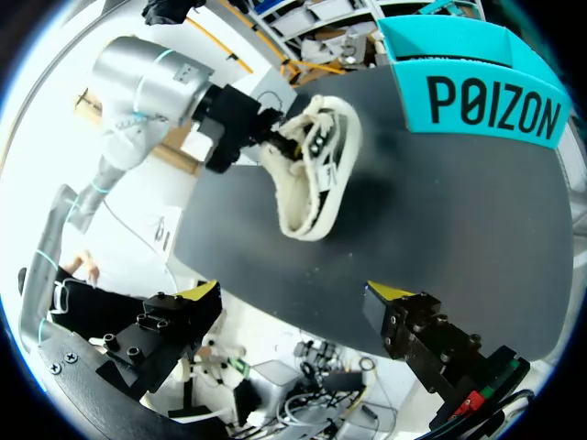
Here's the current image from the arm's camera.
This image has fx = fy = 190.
**Question:** Which is nearer in depth, the cream fleecy shoe at pixel (316, 175) or the point at (367, 184)? Reply in plain English.
**Answer:** Between the cream fleecy shoe at pixel (316, 175) and the point at (367, 184), the one more in the foreground is the cream fleecy shoe at pixel (316, 175).

**Question:** Tell me the distance from the viewpoint to the point at (177, 72). Reply in plain English.
**Answer:** In this image, the depth of the point at (177, 72) is roughly 154 mm.

**Question:** Please tell me the depth of the point at (221, 91) as seen from the camera. Reply in plain English.
**Answer:** The z-distance from the camera to the point at (221, 91) is 199 mm.

